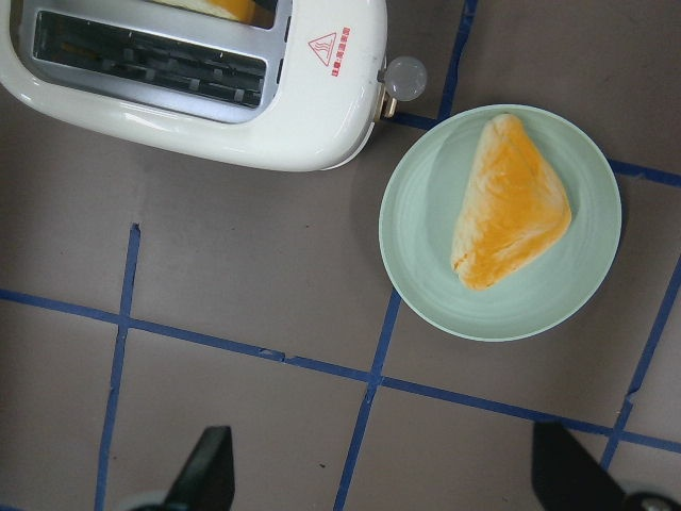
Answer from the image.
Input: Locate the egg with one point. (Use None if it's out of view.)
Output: None
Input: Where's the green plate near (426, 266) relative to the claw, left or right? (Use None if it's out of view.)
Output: Right.
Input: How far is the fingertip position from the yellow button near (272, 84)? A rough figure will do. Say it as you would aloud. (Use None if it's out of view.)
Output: None
